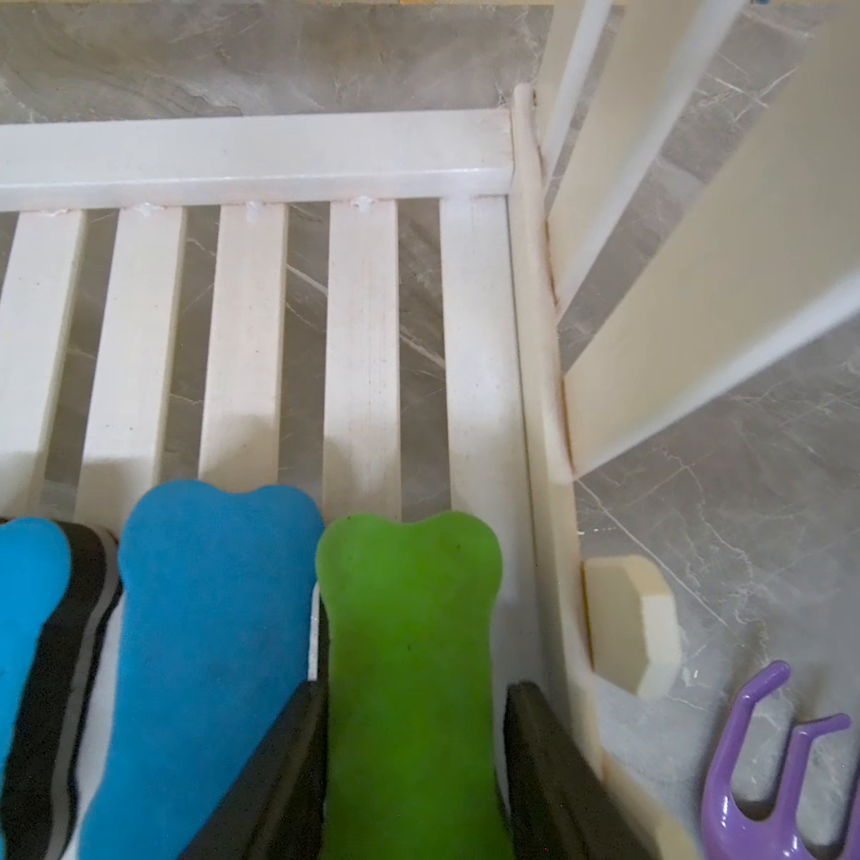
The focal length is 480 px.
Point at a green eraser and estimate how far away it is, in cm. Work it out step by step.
Position in the image: (409, 610)
Edges: (327, 688), (492, 685)
Size in pixels = √((492 - 327)² + (688 - 685)²) = 165 px
True size ≈ 3.0 cm
Distance from the camera = focal length · true size / size in pixels = 480 · 3.0 / 165 = 8.7 cm
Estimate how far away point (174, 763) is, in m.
0.089
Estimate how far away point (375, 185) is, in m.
0.140
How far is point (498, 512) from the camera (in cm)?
11.9
